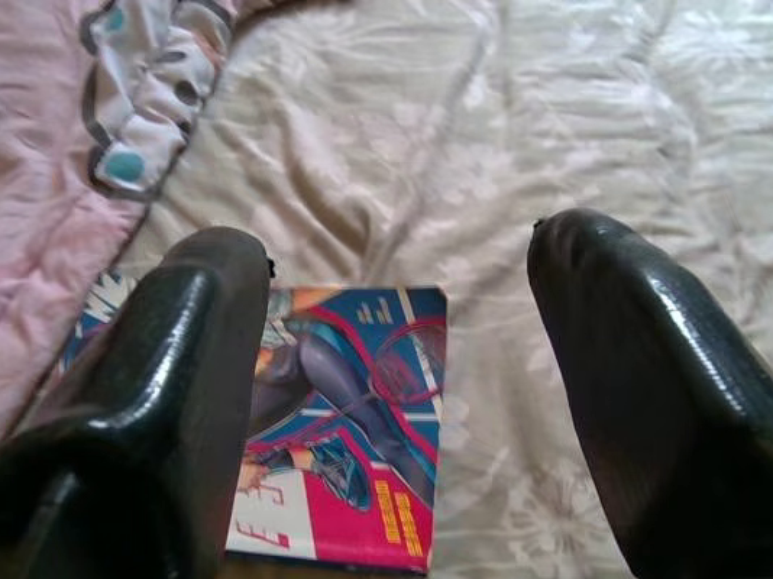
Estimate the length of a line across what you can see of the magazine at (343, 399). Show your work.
Actual size ~ 14.7 cm
Edge pixels: (327, 562), (354, 290)
Apparent size = sqrt((354 - 327)**2 + (562 - 290)**2) = 273 px
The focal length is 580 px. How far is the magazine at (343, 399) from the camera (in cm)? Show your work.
Distance from the camera = focal length * actual size / apparent size = 580 * 14.7 / 273 = 31.2 cm
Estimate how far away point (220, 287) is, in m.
0.071
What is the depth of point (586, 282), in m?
0.077
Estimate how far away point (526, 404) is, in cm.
30.9
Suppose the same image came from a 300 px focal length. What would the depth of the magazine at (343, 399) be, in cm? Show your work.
Distance from the camera = focal length * actual size / apparent size = 300 * 14.7 / 273 = 16.2 cm
